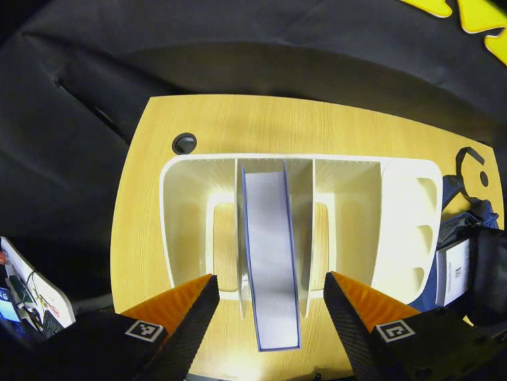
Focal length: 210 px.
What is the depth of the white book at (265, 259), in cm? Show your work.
True size ~ 3.3 cm
Opposite edges: (247, 261), (294, 257)
Size in the image = sqrt((294 - 247)**2 + (261 - 257)**2) = 47 px
Distance from the camera = focal length * true size / size in the image = 210 * 3.3 / 47 = 14.7 cm
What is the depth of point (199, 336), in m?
0.090
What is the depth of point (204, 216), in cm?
35.9
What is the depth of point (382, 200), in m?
0.219
